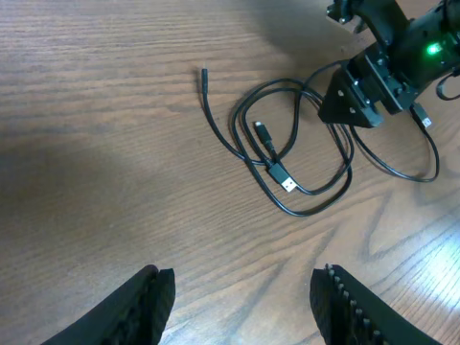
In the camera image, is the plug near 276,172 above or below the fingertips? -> above
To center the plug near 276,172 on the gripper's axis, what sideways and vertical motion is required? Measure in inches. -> 1.4 right, 3.0 down
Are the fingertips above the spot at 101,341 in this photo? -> yes
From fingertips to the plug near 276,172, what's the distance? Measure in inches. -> 9.8
